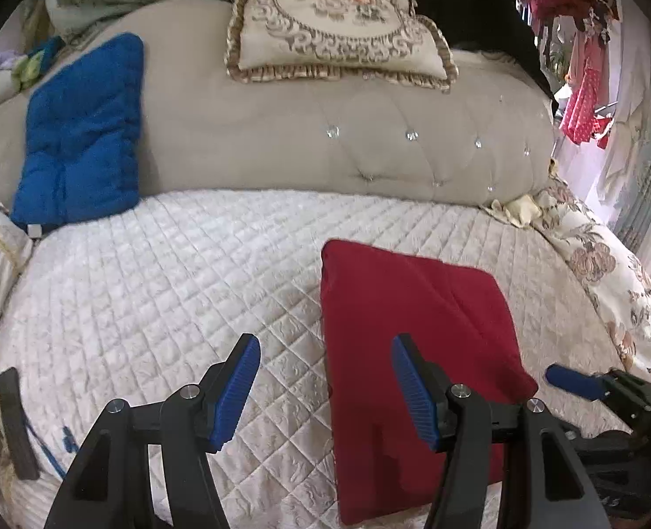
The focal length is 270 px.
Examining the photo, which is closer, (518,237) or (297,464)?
(297,464)

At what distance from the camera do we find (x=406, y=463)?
142 mm

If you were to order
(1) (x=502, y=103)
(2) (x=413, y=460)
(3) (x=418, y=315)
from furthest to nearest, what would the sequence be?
1. (1) (x=502, y=103)
2. (3) (x=418, y=315)
3. (2) (x=413, y=460)

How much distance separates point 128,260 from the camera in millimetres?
350

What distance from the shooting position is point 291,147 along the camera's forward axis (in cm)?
50.6

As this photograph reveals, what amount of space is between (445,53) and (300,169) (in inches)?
16.83

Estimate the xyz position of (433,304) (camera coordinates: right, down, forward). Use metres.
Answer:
(0.102, 0.037, 0.239)

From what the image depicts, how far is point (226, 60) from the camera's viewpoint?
1.295 feet

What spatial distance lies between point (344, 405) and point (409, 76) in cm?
57.4

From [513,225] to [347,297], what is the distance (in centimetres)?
52.9

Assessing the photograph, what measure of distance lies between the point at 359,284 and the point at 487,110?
21.01 inches

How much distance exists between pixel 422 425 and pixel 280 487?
0.558 ft

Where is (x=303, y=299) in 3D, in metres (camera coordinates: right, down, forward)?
(-0.026, 0.042, 0.323)

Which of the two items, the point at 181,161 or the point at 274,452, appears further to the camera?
the point at 181,161

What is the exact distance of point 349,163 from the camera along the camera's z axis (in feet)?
1.71

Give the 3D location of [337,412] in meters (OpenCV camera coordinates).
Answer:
(0.009, 0.110, 0.179)

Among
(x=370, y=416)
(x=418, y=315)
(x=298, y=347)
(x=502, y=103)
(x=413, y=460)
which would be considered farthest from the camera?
(x=502, y=103)

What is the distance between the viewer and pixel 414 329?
0.22 metres

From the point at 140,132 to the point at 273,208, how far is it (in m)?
0.40

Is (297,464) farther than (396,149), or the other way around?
(396,149)

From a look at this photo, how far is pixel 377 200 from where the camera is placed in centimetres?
53.8

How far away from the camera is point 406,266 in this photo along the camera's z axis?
0.27 m

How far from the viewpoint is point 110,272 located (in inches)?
12.84
